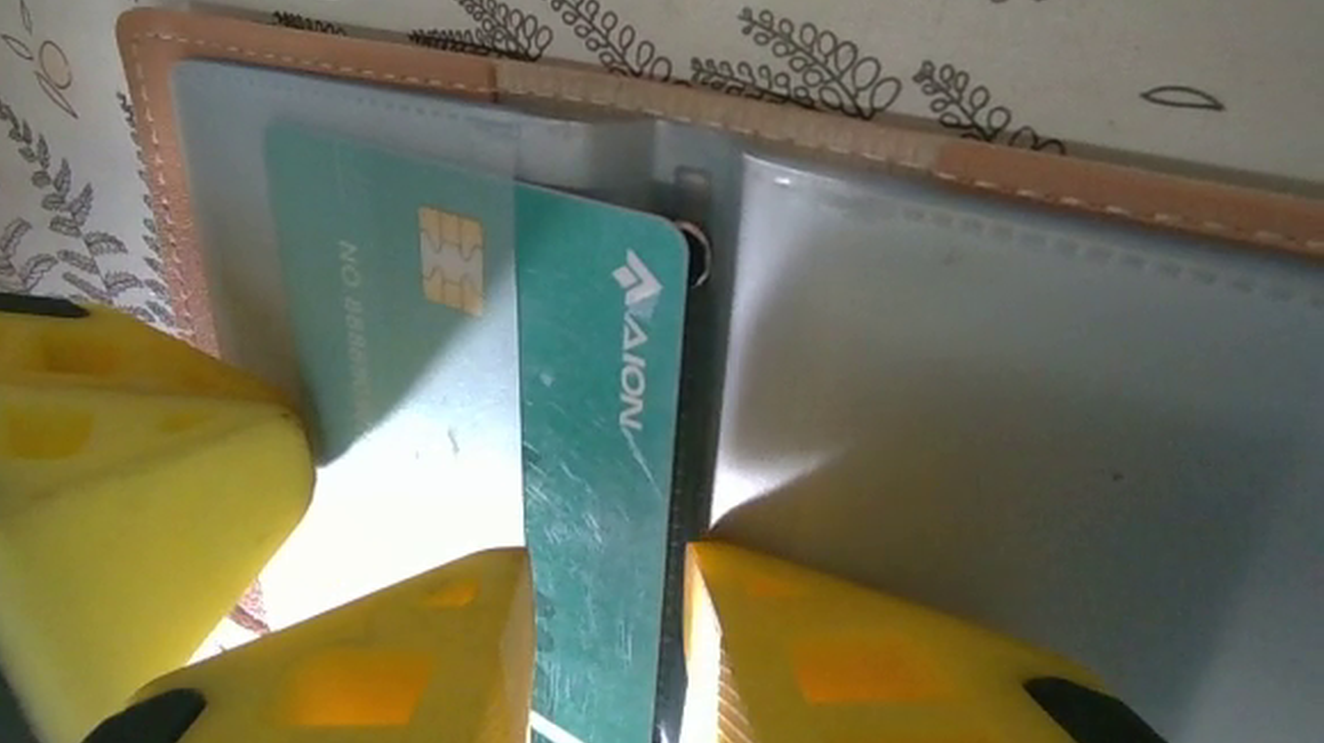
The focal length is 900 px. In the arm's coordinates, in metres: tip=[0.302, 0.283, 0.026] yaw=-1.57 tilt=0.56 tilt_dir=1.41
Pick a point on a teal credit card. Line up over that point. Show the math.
Teal credit card: pixel (593, 364)
Going straight down, the gripper lands at: (625, 570)
Error right in the image ≈ -0.003 m
Error up in the image ≈ 0.025 m
Image right, in the arm's axes = (cos(yaw), sin(yaw)) = (cos(-1.57), sin(-1.57)) = (0.001, -1.000)
Image up, in the arm's axes = (-sin(yaw), cos(yaw)) = (1.000, 0.001)
Move = error right × image right + error up × image up = -0.003 × (0.001, -1.000) + 0.025 × (1.000, 0.001) = (0.025, 0.003) m
Goal = tip + move = (0.302, 0.283) + (0.025, 0.003) = (0.327, 0.286) m
Length of the move = √(0.025² + 0.003²) = 0.025 m
Lined up already (within 0.02 m)? 0.025 ≥ 0.02, so no
